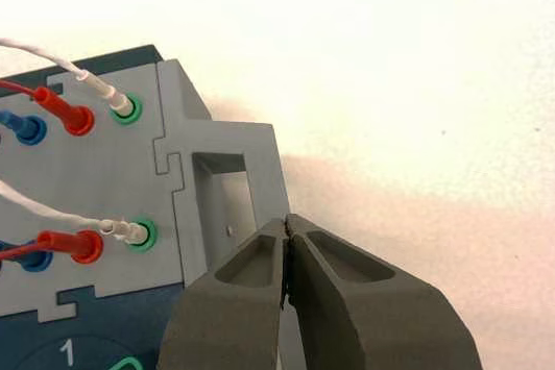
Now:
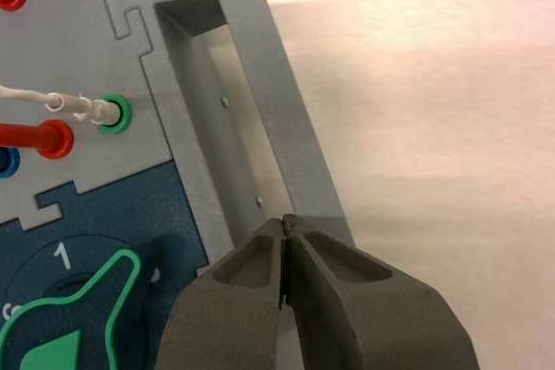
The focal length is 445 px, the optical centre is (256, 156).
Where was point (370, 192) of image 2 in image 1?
[541, 341]
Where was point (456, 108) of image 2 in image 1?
out of view
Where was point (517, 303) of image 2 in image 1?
out of view
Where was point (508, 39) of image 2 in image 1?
out of view
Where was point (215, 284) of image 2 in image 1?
on the gripper
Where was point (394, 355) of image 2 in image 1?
on the gripper
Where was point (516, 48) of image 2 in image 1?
out of view
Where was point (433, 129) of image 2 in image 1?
out of view
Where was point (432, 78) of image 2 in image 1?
out of view
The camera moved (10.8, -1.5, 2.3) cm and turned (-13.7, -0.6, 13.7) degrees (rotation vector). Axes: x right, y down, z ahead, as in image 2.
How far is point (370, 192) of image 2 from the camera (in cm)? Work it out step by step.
In image 1: (541, 341)
Lens distortion: small
With the camera's turn undone = (541, 341) rotated by (13.7, 0.6, -13.7) degrees = (555, 159)
Disparity in x = 555 − 370 = 185 px
Pixels from centre = 555 − 256 = 299 px
Depth = (focal length × move right − pixels from centre × move ahead) / disparity = (445 × 10.8 − 299 × 2.3) / 185 = (4806 − 687.7) / 185 = 4118.3 / 185 = 22.3 cm
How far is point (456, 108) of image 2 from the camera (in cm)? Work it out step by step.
In image 1: out of view, so can't triangulate
Estimated depth ≈ 21.2 cm
